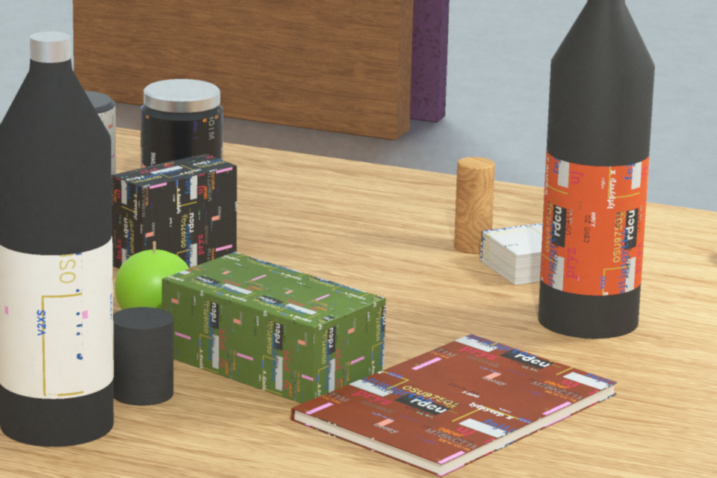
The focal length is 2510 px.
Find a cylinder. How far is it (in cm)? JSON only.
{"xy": [473, 202], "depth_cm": 233.8}
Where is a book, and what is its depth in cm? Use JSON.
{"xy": [454, 404], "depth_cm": 198.3}
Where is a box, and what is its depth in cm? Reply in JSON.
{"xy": [175, 210], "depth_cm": 227.1}
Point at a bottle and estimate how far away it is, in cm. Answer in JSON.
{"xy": [55, 258], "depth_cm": 186.4}
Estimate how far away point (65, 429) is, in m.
1.91
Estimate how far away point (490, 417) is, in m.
1.96
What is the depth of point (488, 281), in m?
2.29
